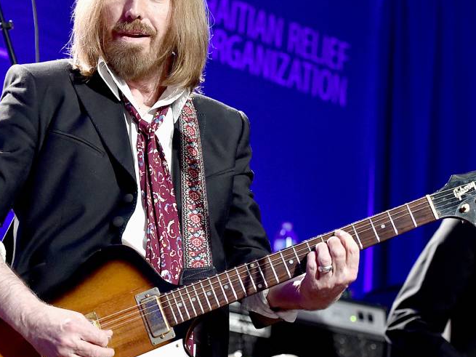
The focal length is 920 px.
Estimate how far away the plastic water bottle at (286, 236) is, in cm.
640.2
